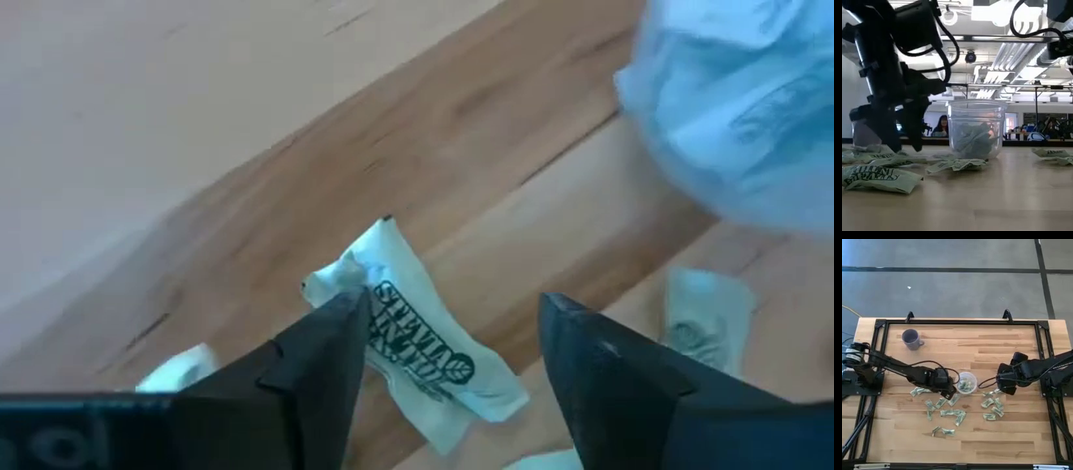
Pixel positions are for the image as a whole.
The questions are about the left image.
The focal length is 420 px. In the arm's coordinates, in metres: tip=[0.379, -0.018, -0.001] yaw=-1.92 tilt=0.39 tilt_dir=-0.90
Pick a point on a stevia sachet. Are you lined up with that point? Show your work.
Stevia sachet: at (417, 343)
Going straight down, the gripper lands at: (459, 313)
Error right in the picture ~ -0.011 m
Error up in the picture ~ -0.007 m
Picture right, in the arm's axes = (cos(yaw), sin(yaw)) = (cos(-1.92), sin(-1.92)) = (-0.342, -0.940)
Picture up, in the arm's axes = (-sin(yaw), cos(yaw)) = (0.940, -0.342)
Move = error right * picture right + error up * picture up = -0.011 * (-0.342, -0.940) + (-0.007) * (0.940, -0.342) = (-0.003, 0.013) m
Goal = tip + move = (0.379, -0.018) + (-0.003, 0.013) = (0.376, -0.005) m
Length of the move = sqrt((-0.003)**2 + 0.013**2) = 0.013 m
Lined up (within 0.02 m)? 0.013 < 0.02, so yes
